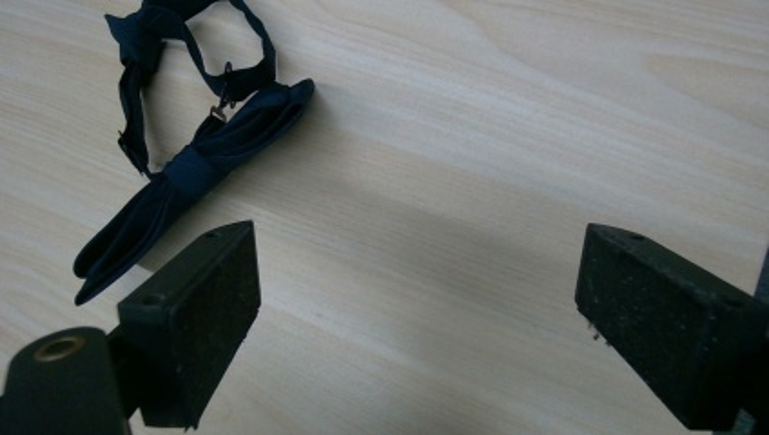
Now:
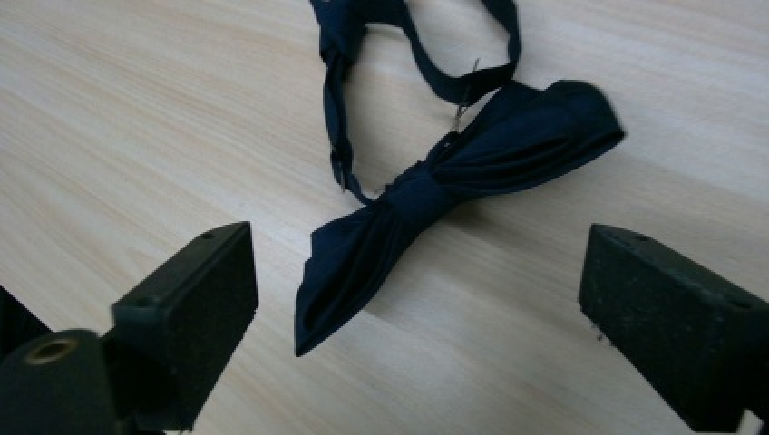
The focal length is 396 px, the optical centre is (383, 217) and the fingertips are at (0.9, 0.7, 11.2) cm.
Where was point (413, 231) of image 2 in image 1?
[186, 197]
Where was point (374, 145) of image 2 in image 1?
[173, 138]
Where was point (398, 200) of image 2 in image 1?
[171, 171]
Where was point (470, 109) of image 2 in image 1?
[239, 103]
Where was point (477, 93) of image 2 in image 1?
[239, 90]
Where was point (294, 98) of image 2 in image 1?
[105, 101]
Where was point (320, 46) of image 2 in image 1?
[120, 56]
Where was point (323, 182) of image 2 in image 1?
[131, 171]
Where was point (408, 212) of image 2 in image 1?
[180, 181]
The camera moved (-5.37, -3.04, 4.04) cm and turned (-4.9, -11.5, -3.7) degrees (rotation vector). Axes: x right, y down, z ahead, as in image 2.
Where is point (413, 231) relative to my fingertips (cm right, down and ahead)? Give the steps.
Match in image 1: (186, 197)
Lens distortion: small
Without the rotation = (186, 197) rotated by (4.9, 11.5, 3.7) degrees = (279, 156)
Shift in x = 279 - 413 = -134 px
Pixels from centre = 279 - 383 = -104 px
Depth = (focal length * move right - pixels from centre * move ahead) / shift = (396 * (-5.37) - (-104) * 4.04) / (-134) = (-2126.52 - (-420.16)) / (-134) = -1706.36 / (-134) = 12.7 cm
Right of the camera = (x - centre x) * depth / focal length = (413 - 383) * 12.7 / 396 = 1.0 cm
Down from the camera = (y - centre y) * depth / focal length = (231 - 217) * 12.7 / 396 = 0.4 cm
From the fingertips = (right, down, depth) - fingertips = (1.0, 0.4, 12.7) - (0.9, 0.7, 11.2) = (0.1, -0.3, 1.5) cm
Would closing now pinch that exact spot? no
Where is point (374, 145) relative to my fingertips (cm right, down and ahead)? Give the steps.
Match in image 1: (173, 138)
Lens distortion: small
Without the rotation = (173, 138) rotated by (4.9, 11.5, 3.7) degrees = (269, 99)
Shift in x = 269 - 374 = -105 px
Pixels from centre = 269 - 383 = -114 px
Depth = (focal length * move right - pixels from centre * move ahead) / shift = (396 * (-5.37) - (-114) * 4.04) / (-105) = (-2126.52 - (-460.56)) / (-105) = -1665.96 / (-105) = 15.9 cm
Right of the camera = (x - centre x) * depth / focal length = (374 - 383) * 15.9 / 396 = -0.4 cm
Down from the camera = (y - centre y) * depth / focal length = (145 - 217) * 15.9 / 396 = -2.9 cm
From the fingertips = (right, down, depth) - fingertips = (-0.4, -2.9, 15.9) - (0.9, 0.7, 11.2) = (-1.3, -3.6, 4.7) cm
Would closing now pinch that exact spot? no
